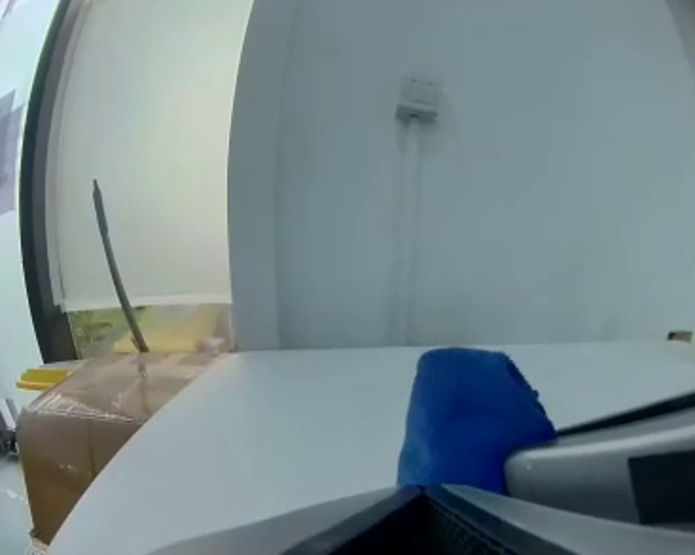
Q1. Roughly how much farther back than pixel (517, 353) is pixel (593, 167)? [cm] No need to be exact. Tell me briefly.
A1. The front-to-back separation from pixel (517, 353) back to pixel (593, 167) is 14 centimeters.

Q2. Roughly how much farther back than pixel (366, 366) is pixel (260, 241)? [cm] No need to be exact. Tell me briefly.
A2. The front-to-back separation from pixel (366, 366) back to pixel (260, 241) is 16 centimeters.

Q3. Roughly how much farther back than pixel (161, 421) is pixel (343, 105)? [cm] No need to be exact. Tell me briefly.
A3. The front-to-back separation from pixel (161, 421) back to pixel (343, 105) is 29 centimeters.

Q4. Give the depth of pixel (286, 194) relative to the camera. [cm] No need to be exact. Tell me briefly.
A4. From the lens, pixel (286, 194) is about 59 centimeters away.

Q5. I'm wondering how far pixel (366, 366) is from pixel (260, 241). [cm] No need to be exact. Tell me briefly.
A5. From pixel (260, 241) to pixel (366, 366) it is 33 centimeters.

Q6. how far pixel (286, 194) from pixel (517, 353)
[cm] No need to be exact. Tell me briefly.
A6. The distance of pixel (286, 194) from pixel (517, 353) is about 54 centimeters.

